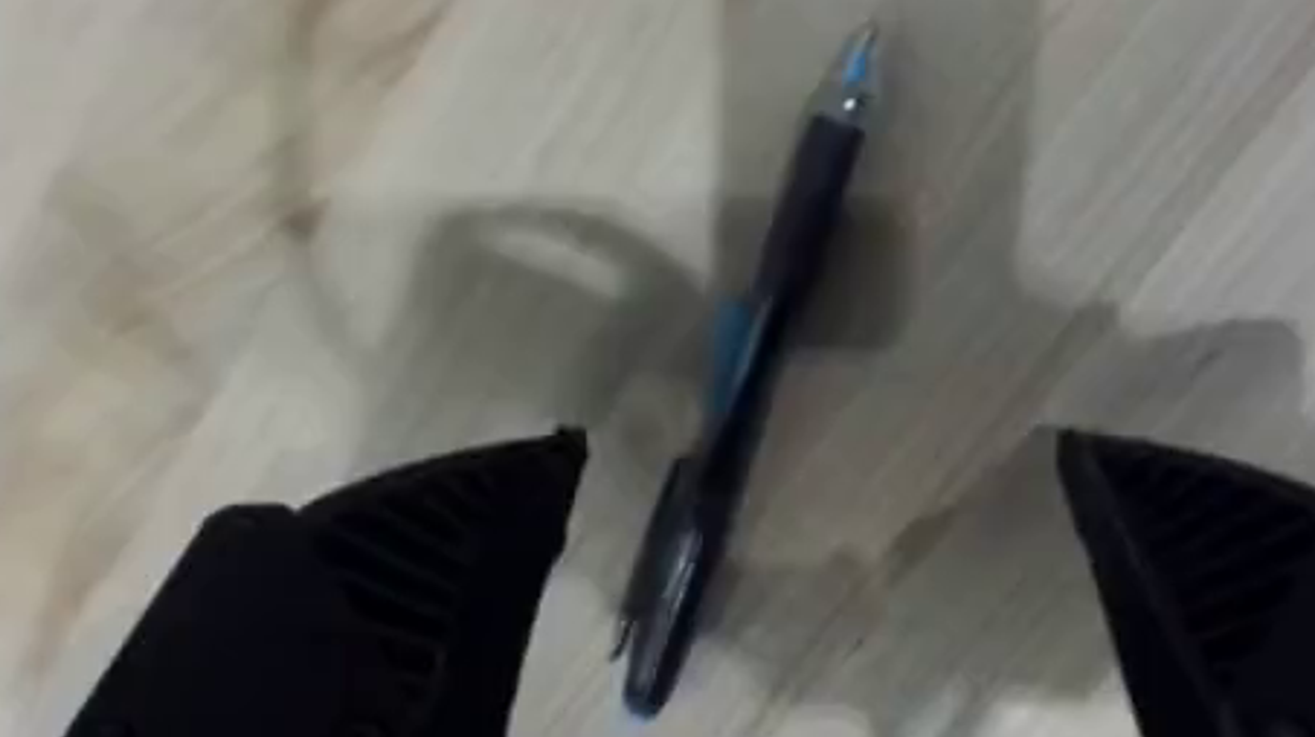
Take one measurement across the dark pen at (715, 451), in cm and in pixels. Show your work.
True span: about 14.8 cm
Opposite edges: (626, 704), (865, 28)
Span in pixels = sqrt((865 - 626)^2 + (704 - 28)^2) = 717 px
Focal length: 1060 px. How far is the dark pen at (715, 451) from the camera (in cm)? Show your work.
Depth = focal length * true span / span in pixels = 1060 * 14.8 / 717 = 21.9 cm
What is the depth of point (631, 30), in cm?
19.8
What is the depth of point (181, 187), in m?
0.206
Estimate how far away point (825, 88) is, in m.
0.200
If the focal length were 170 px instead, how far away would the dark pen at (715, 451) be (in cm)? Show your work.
Depth = focal length * true span / span in pixels = 170 * 14.8 / 717 = 3.5 cm
